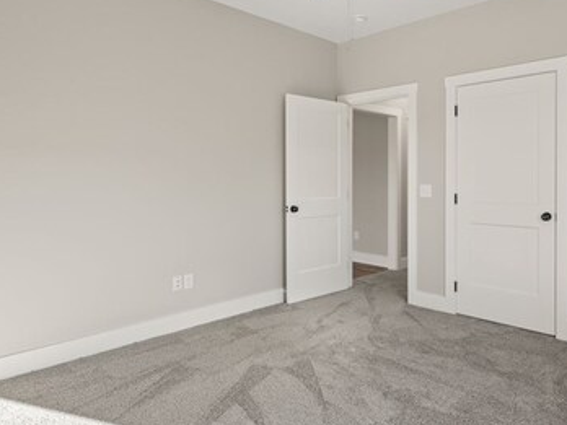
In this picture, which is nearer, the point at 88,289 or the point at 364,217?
the point at 88,289

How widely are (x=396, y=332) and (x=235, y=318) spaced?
1402mm

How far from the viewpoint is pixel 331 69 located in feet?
16.0

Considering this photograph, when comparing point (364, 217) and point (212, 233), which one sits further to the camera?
point (364, 217)

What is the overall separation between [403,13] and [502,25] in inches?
34.9

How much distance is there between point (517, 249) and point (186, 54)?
316 centimetres

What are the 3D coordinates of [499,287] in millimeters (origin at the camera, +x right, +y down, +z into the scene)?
(1832, 630, 3655)

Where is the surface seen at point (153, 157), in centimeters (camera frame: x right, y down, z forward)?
(-98, -44, 360)

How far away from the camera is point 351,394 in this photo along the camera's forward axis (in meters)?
2.58

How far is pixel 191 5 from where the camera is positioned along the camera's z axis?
3750 millimetres

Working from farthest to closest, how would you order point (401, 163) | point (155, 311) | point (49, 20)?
point (401, 163) > point (155, 311) > point (49, 20)

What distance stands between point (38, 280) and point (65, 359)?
1.85ft

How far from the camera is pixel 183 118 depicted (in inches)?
148

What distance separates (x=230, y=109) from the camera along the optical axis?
4050mm

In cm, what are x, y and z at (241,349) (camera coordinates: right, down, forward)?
(-28, 97, 331)

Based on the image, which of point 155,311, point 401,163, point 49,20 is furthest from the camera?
point 401,163

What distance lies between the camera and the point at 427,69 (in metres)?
4.05

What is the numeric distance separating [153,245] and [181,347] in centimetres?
81

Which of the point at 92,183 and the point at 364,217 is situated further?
the point at 364,217

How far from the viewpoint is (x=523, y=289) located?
3.49m

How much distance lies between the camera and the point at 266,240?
4395mm

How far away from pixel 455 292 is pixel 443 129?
1.48m

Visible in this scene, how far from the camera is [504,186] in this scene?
3.57m
